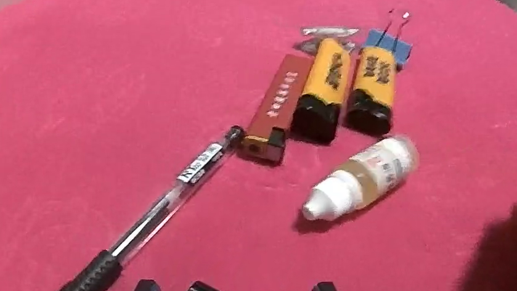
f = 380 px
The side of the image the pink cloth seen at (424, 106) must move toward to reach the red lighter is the left.
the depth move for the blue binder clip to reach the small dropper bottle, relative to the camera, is closer
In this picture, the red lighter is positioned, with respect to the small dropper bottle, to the left.
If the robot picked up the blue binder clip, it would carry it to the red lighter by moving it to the left in the frame.
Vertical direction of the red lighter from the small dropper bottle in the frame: up
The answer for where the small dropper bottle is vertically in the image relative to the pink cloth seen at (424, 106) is down.
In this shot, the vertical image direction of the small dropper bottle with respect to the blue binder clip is down.
